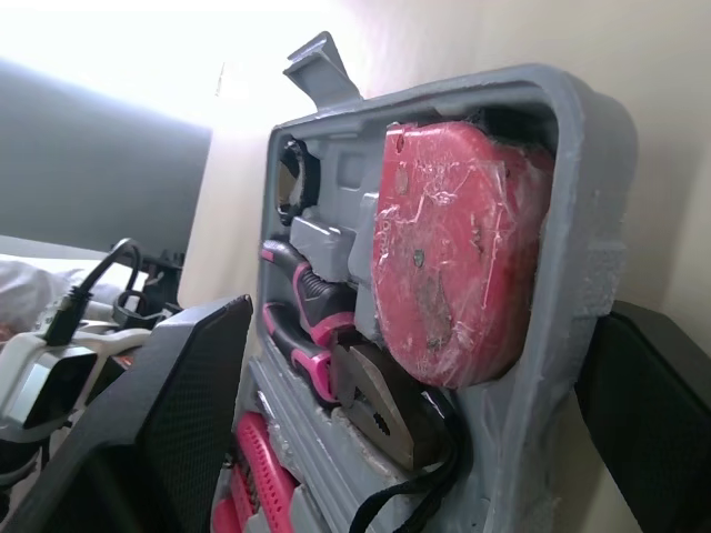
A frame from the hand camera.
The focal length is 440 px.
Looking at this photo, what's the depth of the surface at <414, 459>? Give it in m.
0.110 meters
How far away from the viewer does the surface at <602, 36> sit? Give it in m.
0.098 meters
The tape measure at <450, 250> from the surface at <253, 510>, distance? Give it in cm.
19.6 centimeters
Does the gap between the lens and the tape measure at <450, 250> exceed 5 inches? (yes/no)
No
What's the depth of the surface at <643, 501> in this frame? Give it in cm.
6.9 centimeters
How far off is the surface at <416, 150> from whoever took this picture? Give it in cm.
10.1 centimeters
